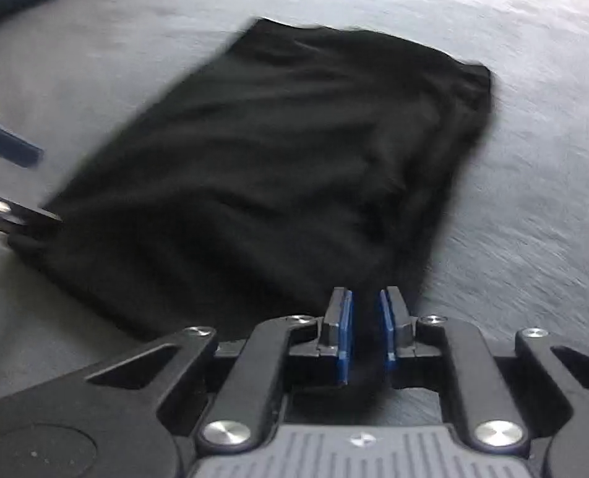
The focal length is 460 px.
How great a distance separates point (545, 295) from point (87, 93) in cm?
39.5

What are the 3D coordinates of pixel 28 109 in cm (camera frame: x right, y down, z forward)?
(-26.3, -11.8, 38.3)

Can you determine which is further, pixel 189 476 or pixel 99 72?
pixel 99 72

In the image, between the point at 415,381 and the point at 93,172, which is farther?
the point at 93,172

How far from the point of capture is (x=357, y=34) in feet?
1.089

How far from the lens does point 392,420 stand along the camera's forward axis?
0.146m

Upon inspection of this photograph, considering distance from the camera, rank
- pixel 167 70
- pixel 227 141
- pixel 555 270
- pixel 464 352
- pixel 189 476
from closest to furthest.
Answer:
pixel 189 476, pixel 464 352, pixel 555 270, pixel 227 141, pixel 167 70

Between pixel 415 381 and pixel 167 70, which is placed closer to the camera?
pixel 415 381

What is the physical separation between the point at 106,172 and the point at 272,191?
0.120 metres

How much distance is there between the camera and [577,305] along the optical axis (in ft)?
0.581

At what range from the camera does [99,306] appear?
0.208m

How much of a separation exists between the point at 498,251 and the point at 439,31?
0.923 feet

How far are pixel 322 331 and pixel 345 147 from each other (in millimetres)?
168

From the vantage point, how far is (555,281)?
0.188 metres

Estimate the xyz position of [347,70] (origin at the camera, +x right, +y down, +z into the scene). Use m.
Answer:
(0.036, -0.121, 0.313)

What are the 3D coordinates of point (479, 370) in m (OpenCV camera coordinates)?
(0.032, 0.024, 0.075)

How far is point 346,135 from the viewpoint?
262 mm

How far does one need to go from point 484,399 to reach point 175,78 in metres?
0.371

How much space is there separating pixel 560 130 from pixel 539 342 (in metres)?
0.243

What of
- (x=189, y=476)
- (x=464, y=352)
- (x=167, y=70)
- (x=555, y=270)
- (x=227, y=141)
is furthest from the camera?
(x=167, y=70)

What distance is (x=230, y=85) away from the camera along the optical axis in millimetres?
328

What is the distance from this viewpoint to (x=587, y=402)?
2.30 inches

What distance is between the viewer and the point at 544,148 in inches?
10.01
